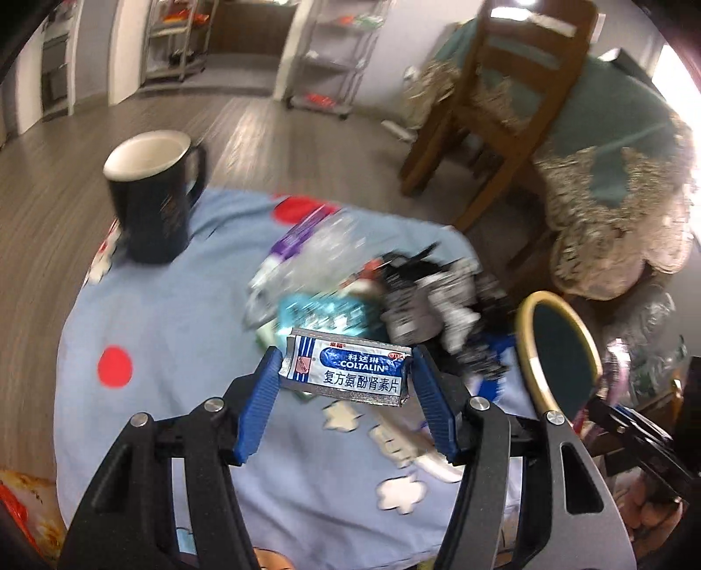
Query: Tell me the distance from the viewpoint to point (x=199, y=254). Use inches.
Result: About 9.8 inches.
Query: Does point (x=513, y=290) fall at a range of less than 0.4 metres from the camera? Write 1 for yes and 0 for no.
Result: 0
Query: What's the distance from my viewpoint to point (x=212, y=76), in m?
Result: About 1.408 metres.
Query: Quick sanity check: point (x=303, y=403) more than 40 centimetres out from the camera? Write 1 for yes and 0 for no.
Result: 0
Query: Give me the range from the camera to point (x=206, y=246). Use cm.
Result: About 25.9 centimetres.
